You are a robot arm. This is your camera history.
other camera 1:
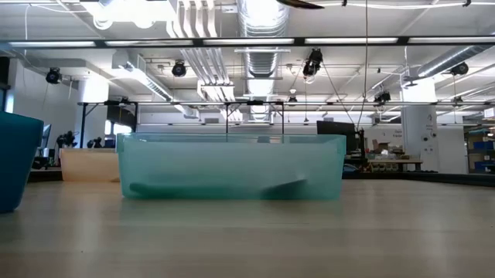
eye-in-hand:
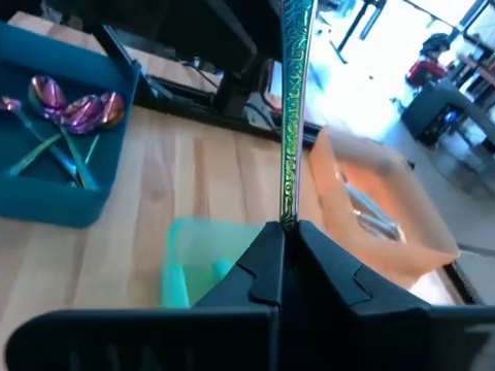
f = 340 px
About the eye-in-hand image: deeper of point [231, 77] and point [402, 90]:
point [402, 90]
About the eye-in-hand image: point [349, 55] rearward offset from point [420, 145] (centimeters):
119
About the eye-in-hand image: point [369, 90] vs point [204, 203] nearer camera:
point [204, 203]
